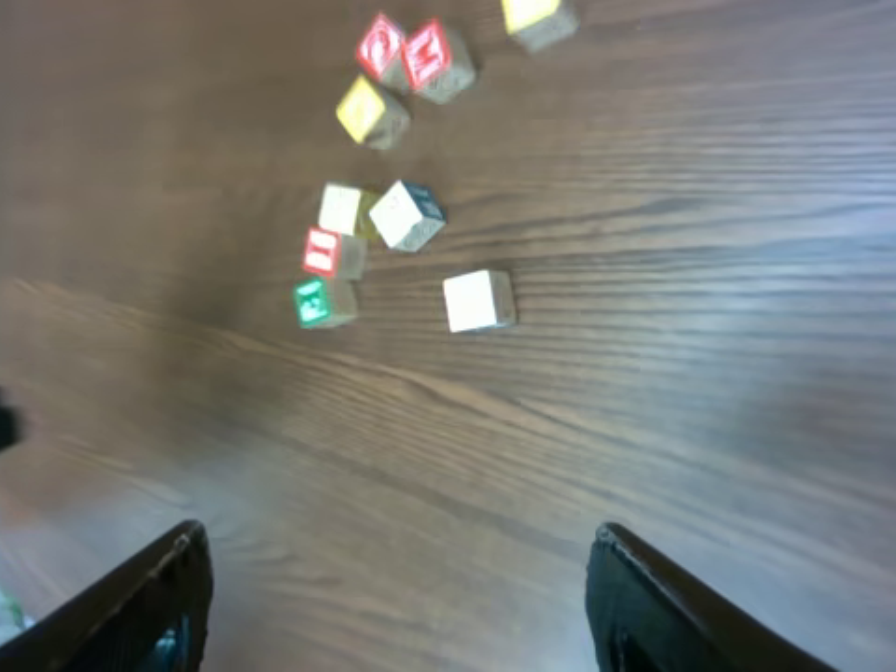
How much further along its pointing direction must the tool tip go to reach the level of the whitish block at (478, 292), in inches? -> 10
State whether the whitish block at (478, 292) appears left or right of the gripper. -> right
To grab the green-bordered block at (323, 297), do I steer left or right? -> left
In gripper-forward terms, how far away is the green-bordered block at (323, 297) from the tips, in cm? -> 31
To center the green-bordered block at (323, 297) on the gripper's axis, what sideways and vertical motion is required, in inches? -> 2 left, 3 down
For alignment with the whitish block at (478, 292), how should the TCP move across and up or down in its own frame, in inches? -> 2 right, 2 down
